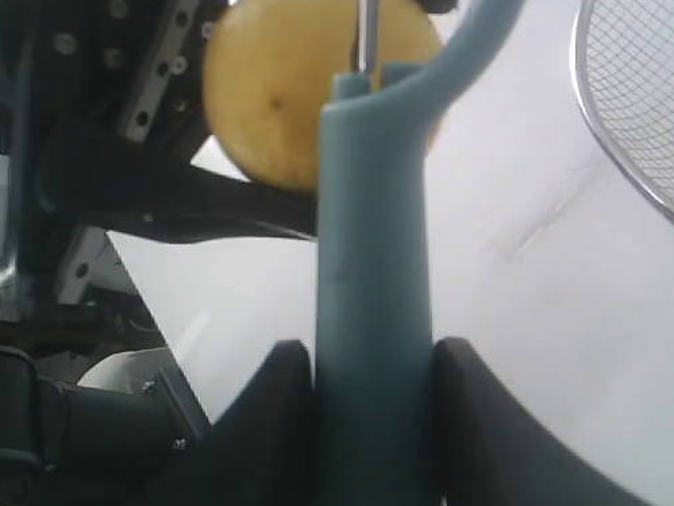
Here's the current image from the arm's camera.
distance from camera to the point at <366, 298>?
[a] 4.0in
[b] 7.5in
a
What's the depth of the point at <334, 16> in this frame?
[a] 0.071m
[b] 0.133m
b
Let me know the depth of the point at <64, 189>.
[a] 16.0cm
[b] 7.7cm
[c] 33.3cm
a
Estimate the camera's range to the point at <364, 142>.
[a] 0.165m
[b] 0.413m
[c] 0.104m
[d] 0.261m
c
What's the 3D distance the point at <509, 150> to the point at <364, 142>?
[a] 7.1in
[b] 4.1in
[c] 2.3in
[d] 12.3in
d
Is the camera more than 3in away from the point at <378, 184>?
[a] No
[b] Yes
b
